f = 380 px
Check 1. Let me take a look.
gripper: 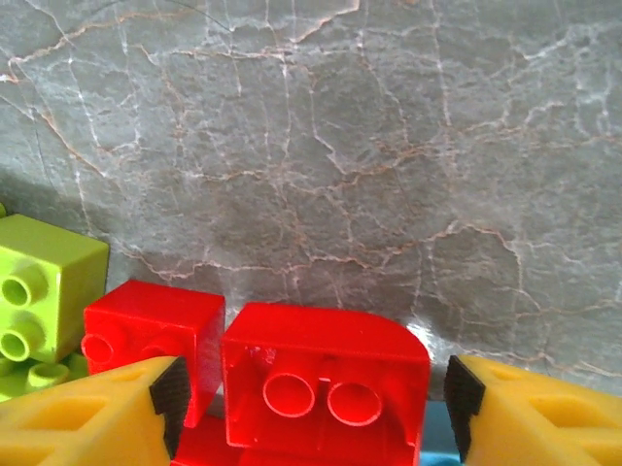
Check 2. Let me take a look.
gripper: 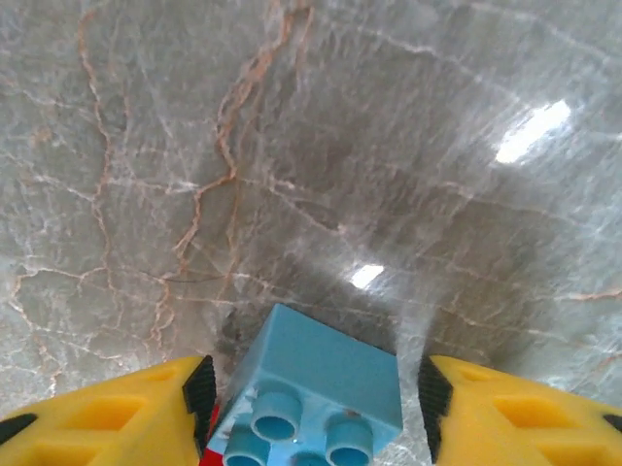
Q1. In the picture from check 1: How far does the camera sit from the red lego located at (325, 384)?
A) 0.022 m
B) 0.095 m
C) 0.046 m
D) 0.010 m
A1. B

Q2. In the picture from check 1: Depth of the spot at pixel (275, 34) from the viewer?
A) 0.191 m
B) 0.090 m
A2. B

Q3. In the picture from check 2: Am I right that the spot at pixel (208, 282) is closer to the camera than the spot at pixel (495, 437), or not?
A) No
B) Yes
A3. A

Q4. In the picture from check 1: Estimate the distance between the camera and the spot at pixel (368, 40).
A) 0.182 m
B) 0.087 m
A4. B

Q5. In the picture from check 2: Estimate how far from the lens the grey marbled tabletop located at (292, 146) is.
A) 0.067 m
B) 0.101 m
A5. A

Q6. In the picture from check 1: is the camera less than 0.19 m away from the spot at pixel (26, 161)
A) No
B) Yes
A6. B

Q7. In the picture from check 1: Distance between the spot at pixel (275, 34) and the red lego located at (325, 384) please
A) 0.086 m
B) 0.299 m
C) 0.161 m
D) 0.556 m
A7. A

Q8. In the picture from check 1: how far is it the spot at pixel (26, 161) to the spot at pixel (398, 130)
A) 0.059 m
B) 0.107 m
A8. B

